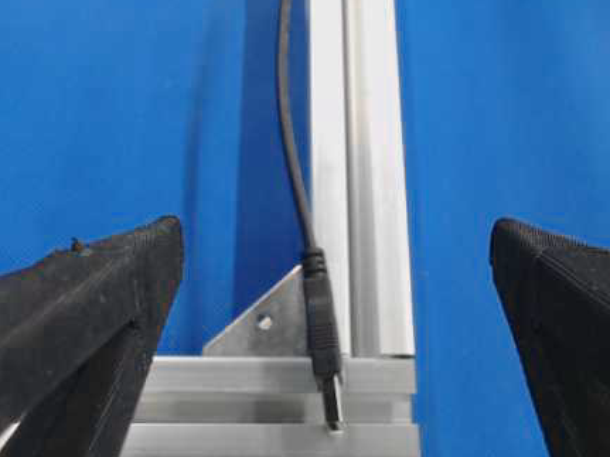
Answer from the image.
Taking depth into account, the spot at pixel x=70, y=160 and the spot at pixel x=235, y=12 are 9 cm apart.
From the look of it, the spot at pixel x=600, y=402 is 12 cm from the camera.
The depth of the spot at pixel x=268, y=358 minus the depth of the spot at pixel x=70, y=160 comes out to -5 cm.
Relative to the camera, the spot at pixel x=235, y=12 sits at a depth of 35 cm.
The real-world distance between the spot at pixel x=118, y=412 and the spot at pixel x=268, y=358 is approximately 13 cm.
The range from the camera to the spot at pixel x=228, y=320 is 29 cm.
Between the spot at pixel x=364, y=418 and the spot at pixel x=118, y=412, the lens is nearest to the spot at pixel x=118, y=412.
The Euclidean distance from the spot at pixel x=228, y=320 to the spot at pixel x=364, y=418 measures 6 cm.
